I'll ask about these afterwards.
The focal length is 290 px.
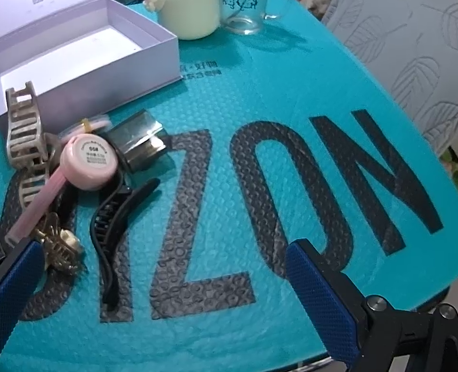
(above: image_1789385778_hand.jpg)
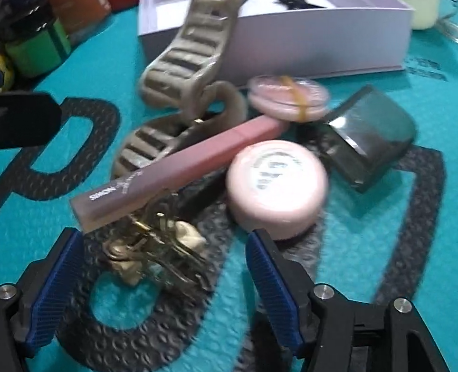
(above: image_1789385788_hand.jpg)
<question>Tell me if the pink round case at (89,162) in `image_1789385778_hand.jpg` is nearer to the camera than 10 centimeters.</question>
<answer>No.</answer>
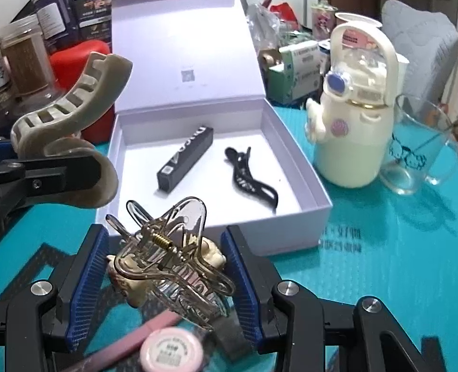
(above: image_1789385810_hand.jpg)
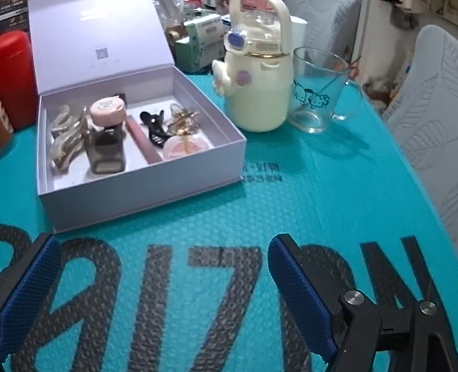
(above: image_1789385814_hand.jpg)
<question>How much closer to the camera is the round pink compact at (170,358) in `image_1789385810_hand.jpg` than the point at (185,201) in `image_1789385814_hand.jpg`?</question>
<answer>12.4 centimeters.</answer>
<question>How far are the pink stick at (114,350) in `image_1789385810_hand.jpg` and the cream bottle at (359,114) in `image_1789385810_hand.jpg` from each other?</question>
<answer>About 32.1 centimeters.</answer>
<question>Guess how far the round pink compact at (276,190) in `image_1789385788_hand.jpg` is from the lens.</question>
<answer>About 13.3 centimeters.</answer>
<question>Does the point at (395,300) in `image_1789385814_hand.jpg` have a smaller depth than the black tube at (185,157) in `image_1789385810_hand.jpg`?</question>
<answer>Yes.</answer>
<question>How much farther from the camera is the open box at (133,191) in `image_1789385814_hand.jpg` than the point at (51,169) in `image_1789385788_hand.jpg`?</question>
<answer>10.5 centimeters.</answer>
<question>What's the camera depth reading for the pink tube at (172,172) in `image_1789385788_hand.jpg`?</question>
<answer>About 12.7 centimeters.</answer>
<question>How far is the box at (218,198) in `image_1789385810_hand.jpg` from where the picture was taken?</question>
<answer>About 34.7 centimeters.</answer>
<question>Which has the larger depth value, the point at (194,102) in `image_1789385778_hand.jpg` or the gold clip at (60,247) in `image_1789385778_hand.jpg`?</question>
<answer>The point at (194,102) in `image_1789385778_hand.jpg`.</answer>
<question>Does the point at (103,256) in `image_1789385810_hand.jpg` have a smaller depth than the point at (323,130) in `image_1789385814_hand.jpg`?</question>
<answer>Yes.</answer>
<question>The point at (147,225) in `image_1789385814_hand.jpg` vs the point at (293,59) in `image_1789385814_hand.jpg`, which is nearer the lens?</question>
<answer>The point at (147,225) in `image_1789385814_hand.jpg`.</answer>
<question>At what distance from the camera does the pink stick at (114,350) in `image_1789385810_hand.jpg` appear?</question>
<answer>About 20.1 centimeters.</answer>
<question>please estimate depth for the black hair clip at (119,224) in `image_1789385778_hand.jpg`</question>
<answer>About 21.4 centimeters.</answer>
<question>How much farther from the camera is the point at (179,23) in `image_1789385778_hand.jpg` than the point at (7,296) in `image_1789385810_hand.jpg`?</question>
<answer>13.4 centimeters.</answer>
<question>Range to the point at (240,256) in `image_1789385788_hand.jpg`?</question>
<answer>About 13.9 centimeters.</answer>
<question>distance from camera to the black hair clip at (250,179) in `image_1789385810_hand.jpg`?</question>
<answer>About 34.3 centimeters.</answer>
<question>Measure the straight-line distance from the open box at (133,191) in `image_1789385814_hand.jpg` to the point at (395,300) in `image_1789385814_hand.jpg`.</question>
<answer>About 29.2 centimeters.</answer>
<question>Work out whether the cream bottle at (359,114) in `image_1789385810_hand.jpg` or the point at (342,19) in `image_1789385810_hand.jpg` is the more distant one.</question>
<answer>The point at (342,19) in `image_1789385810_hand.jpg`.</answer>
